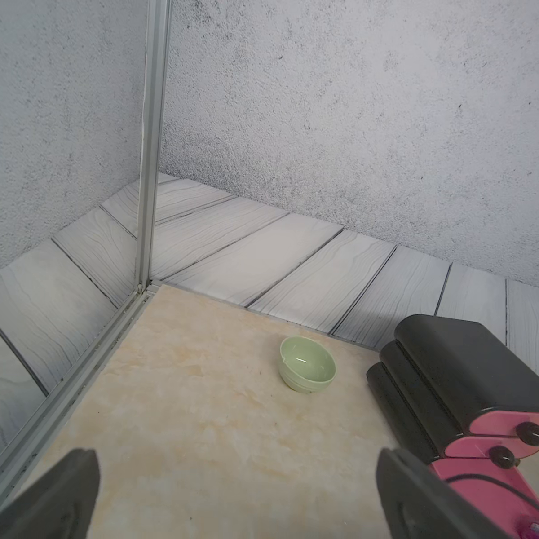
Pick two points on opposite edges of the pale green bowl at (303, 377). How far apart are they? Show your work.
Physical span: about 10.5 cm
Opposite edges: (304, 392), (310, 339)
Span in the image = sqrt((310 - 304)^2 + (392 - 339)^2) = 53 px
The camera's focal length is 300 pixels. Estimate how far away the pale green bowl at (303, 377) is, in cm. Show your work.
Distance = focal length * physical span / span in the image = 300 * 10.5 / 53 = 59.4 cm
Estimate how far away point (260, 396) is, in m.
0.550
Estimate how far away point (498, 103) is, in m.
0.491
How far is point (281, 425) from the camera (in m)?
0.514
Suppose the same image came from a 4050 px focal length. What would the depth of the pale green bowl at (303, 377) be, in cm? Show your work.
Distance = focal length * physical span / span in the image = 4050 * 10.5 / 53 = 802.4 cm
